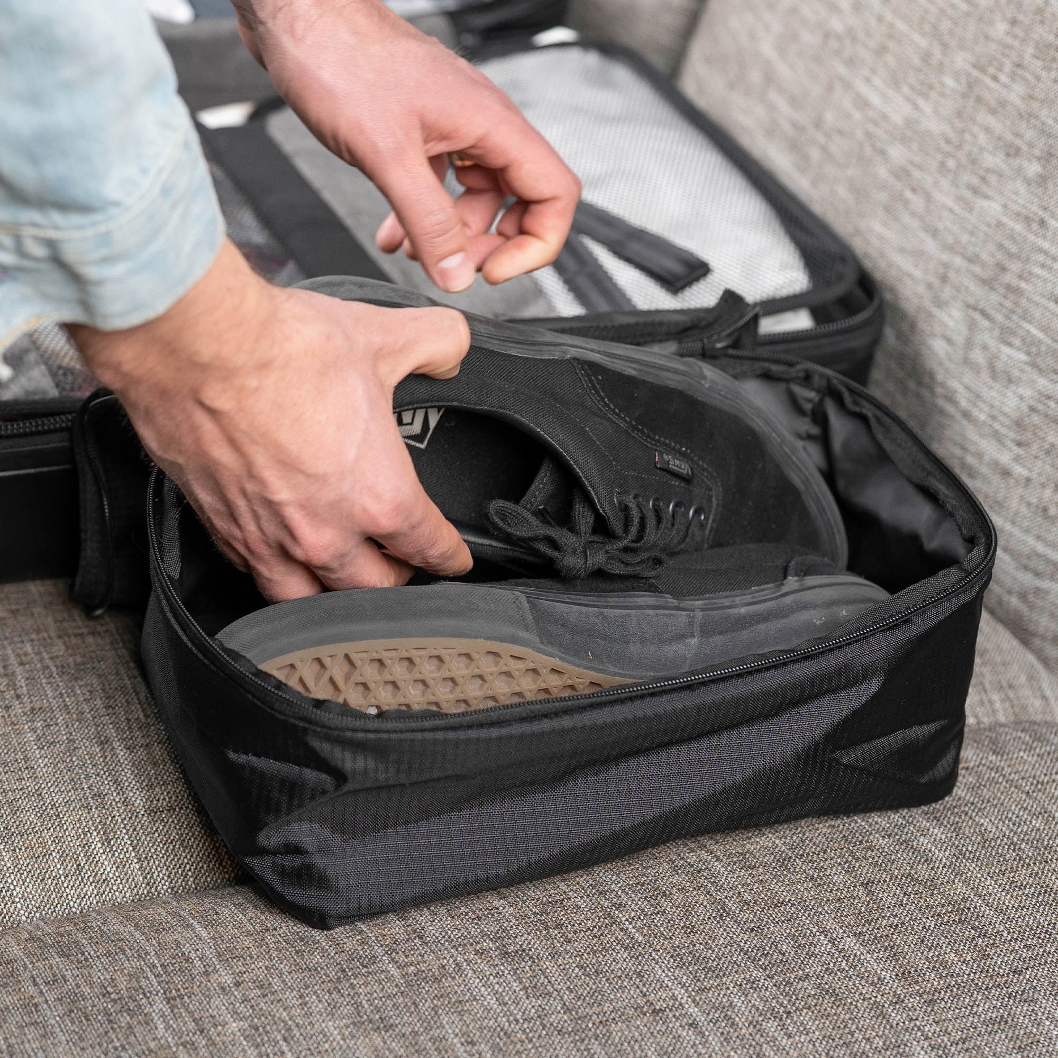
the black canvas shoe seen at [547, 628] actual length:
280 mm.
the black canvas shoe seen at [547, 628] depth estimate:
692 mm.
